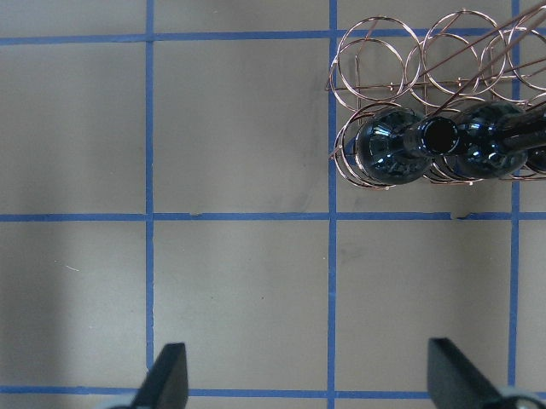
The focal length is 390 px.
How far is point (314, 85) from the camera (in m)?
0.519
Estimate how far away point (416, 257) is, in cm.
52.1
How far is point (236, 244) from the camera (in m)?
0.528
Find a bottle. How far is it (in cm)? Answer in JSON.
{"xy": [397, 144], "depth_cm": 32.6}
